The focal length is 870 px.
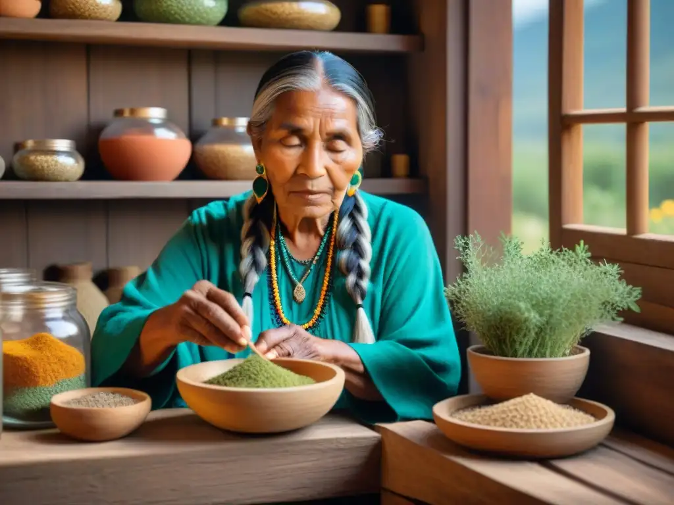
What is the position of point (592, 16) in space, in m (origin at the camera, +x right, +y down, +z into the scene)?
(0.58, -0.54, 1.99)

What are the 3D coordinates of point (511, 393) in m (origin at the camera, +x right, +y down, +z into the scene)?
(0.28, 0.23, 1.42)

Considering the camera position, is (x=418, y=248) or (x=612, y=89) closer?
(x=418, y=248)

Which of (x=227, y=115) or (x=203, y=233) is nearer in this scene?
(x=203, y=233)

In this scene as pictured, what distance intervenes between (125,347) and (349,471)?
1.62ft

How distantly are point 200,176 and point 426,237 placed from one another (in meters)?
1.02

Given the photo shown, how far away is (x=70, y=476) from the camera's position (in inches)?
50.7

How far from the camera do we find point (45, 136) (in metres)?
2.70

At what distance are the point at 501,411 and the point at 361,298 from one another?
56 cm

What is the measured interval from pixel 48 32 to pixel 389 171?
1.15 metres

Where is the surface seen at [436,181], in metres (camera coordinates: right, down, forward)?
(0.31, -0.22, 2.70)

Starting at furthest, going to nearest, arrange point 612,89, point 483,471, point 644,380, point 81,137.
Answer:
point 81,137, point 612,89, point 644,380, point 483,471

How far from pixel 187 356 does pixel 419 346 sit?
1.53ft

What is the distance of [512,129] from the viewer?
2670 mm

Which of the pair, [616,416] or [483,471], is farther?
[616,416]

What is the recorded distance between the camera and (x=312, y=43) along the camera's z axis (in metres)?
2.63

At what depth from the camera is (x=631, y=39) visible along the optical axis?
172 centimetres

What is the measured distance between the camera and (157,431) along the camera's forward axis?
1.44m

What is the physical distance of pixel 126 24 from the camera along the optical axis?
2.47m

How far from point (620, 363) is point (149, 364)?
86 cm

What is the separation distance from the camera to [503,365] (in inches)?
55.3

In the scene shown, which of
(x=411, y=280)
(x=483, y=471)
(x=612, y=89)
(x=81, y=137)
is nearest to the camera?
(x=483, y=471)

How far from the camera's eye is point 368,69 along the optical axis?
2.96 meters
